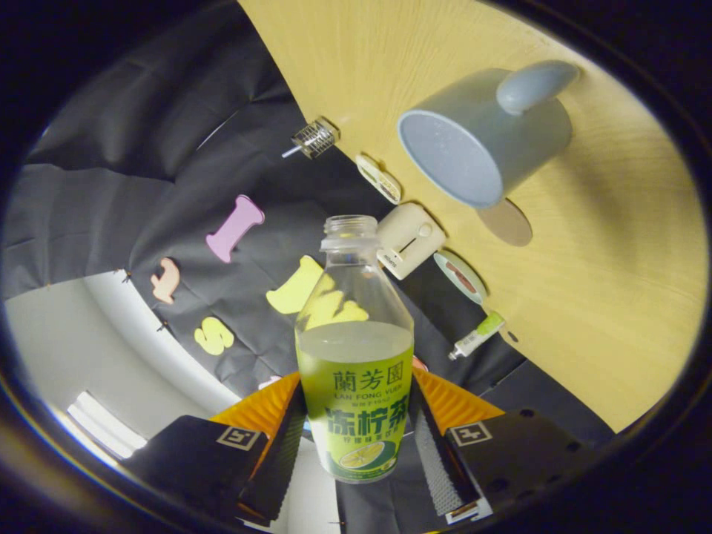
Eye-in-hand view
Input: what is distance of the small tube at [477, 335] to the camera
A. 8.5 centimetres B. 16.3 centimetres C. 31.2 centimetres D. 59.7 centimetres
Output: D.
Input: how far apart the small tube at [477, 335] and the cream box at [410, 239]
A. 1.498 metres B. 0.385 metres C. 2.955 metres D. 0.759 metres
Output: B.
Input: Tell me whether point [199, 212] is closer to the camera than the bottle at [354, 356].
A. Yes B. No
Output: B.
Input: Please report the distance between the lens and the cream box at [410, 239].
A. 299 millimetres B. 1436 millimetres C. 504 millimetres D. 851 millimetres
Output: C.
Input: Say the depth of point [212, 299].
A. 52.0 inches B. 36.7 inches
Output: B.
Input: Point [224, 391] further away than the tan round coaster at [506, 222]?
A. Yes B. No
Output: A.
